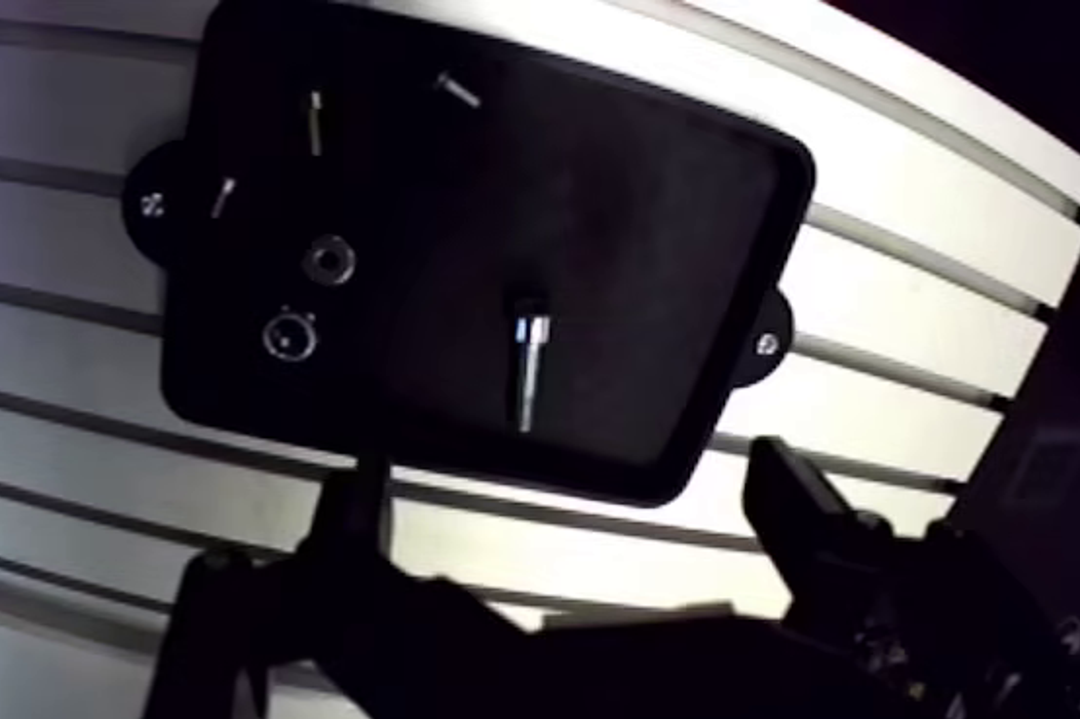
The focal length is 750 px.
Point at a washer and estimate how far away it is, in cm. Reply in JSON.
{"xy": [332, 256], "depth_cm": 24.3}
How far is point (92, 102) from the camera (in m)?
0.222
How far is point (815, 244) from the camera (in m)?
0.250
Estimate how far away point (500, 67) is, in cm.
21.6
